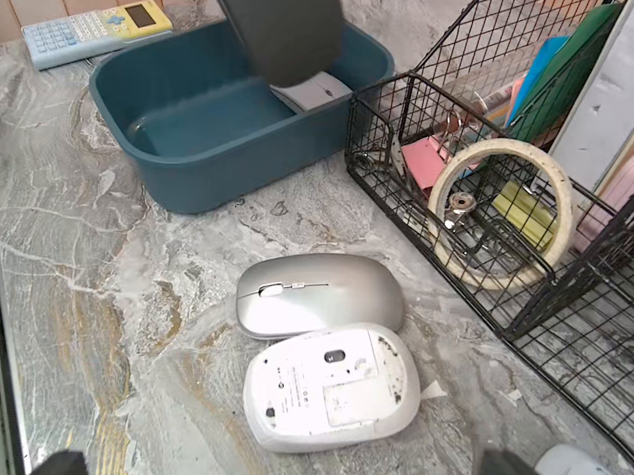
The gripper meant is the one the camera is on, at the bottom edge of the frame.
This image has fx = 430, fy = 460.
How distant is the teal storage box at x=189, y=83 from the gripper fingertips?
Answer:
Estimated at 15.3 inches.
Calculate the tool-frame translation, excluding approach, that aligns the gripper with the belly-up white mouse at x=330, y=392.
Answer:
You'd move 0.8 inches right and 3.6 inches down.
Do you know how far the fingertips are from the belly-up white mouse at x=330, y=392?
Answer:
5.8 inches in a straight line.
